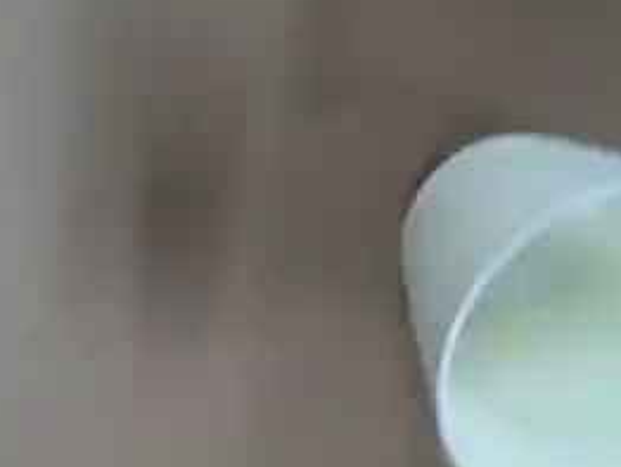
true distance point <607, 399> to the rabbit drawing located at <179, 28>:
Can't see any rabbit drawing.
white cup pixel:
<619, 342>
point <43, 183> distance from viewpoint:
22.6 cm.
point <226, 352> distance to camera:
24.6 cm.
